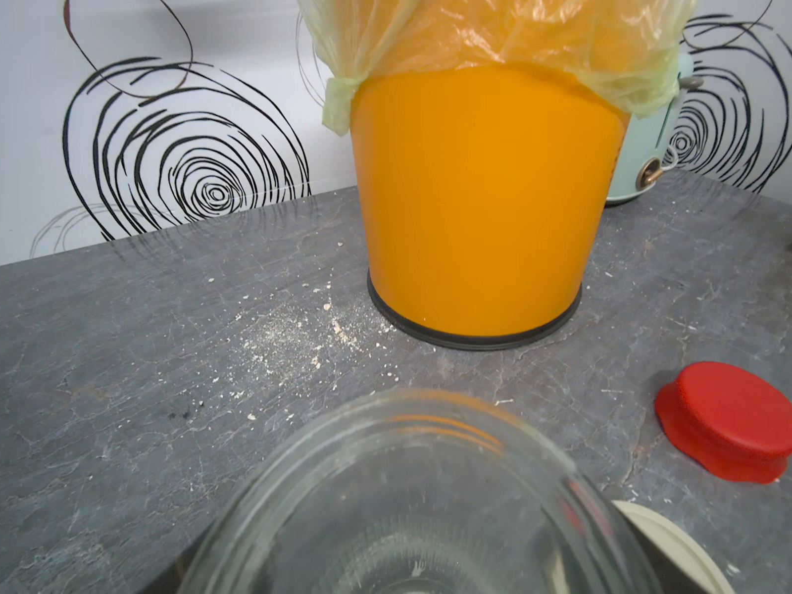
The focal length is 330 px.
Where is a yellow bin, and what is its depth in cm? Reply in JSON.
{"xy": [488, 147], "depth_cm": 19.6}
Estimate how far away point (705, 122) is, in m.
0.571
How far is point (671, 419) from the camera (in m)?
0.226
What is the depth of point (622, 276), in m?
0.362
